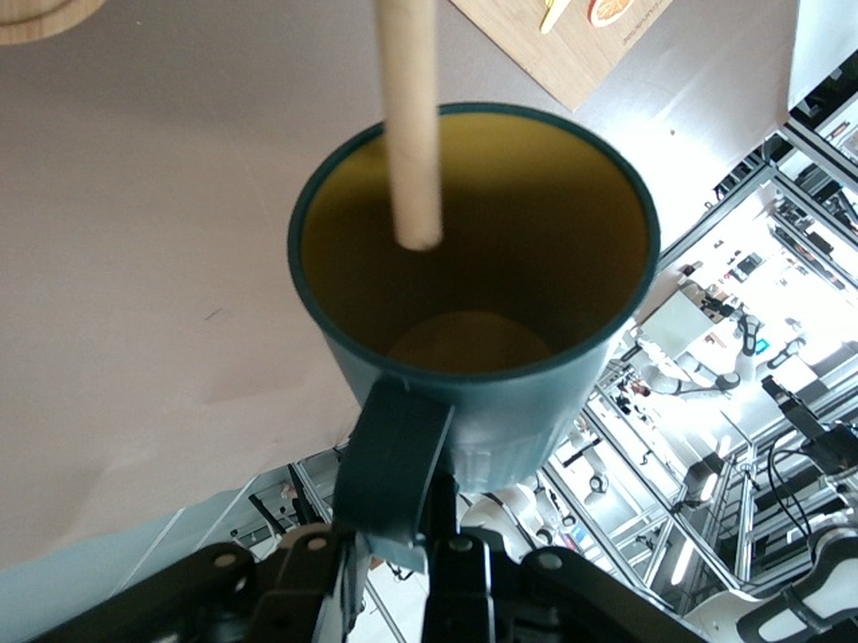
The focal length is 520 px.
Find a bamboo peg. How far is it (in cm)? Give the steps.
Pixel: (408, 121)
Opposite edges: (385, 126), (439, 124)
Span in the image = sqrt((439 - 385)**2 + (126 - 124)**2) = 54 px
Actual span ~ 1.1 cm
Distance = focal length * actual span / span in the image = 520 * 1.1 / 54 = 10.6 cm
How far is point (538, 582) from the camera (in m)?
0.10
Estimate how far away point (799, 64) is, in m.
1.07
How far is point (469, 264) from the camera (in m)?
0.18
